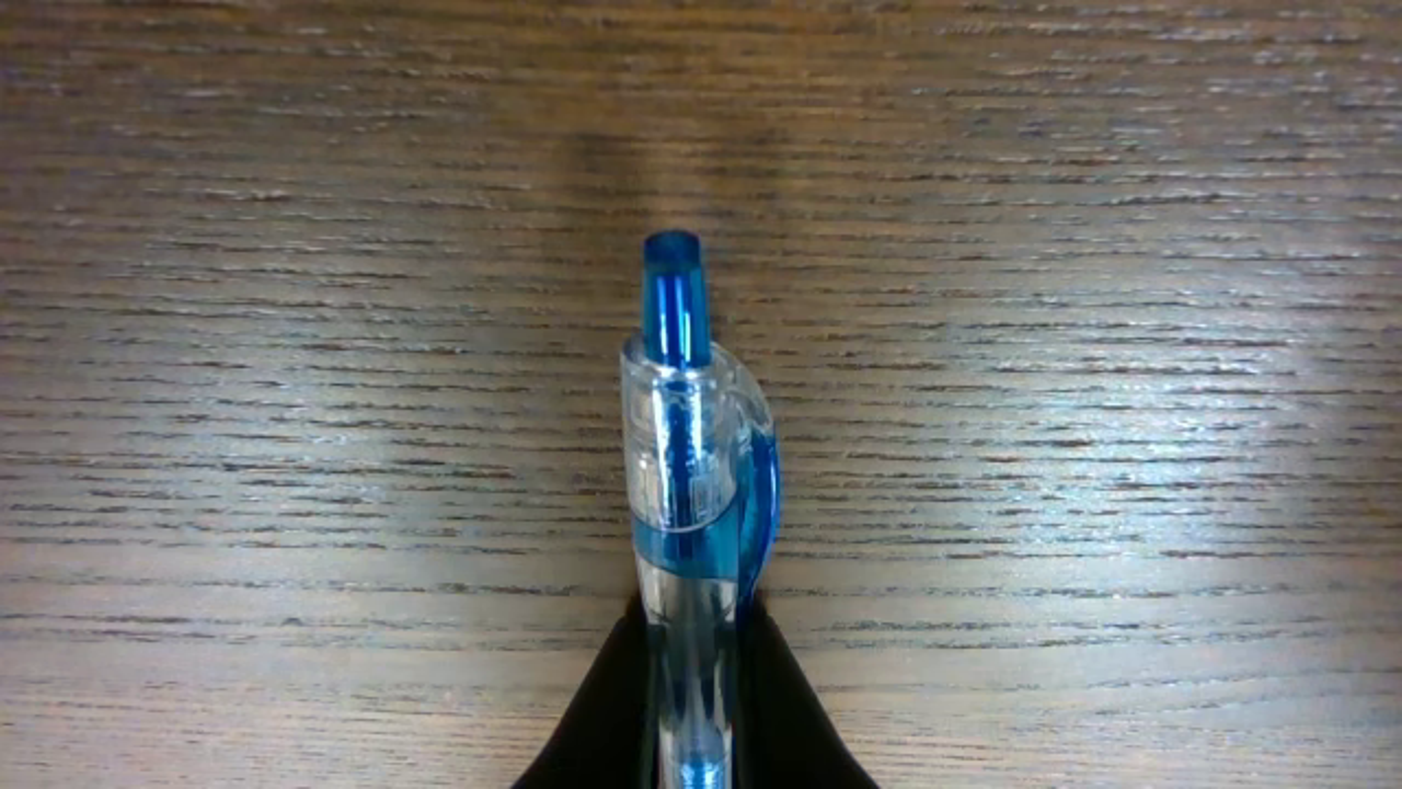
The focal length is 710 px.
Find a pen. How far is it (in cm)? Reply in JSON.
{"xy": [697, 426], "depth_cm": 7.3}
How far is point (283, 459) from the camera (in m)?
0.084
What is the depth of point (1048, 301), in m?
0.071
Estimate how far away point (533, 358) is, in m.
0.076
